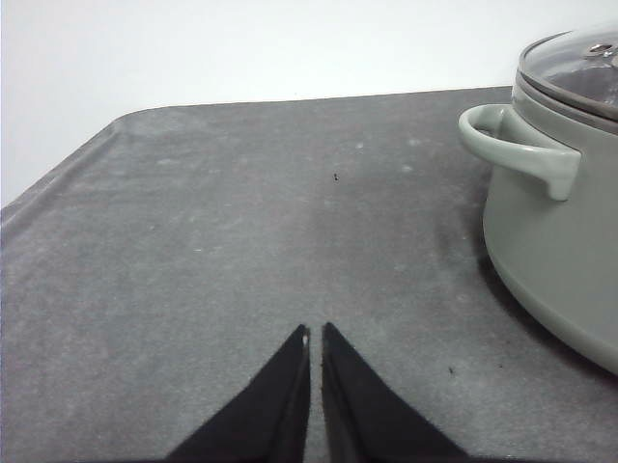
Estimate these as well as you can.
In this picture, how far from the camera is the spot at (228, 164)?
[A] 53 cm [B] 86 cm
[A] 53 cm
Which one's nearer, the spot at (471, 176) or the spot at (236, 276)?
[A] the spot at (236, 276) [B] the spot at (471, 176)
[A] the spot at (236, 276)
How much distance separates the camera from the spot at (95, 266)?
[A] 36 cm [B] 74 cm
[A] 36 cm
Depth to the spot at (14, 119), please.
[A] 36 cm [B] 76 cm
[B] 76 cm
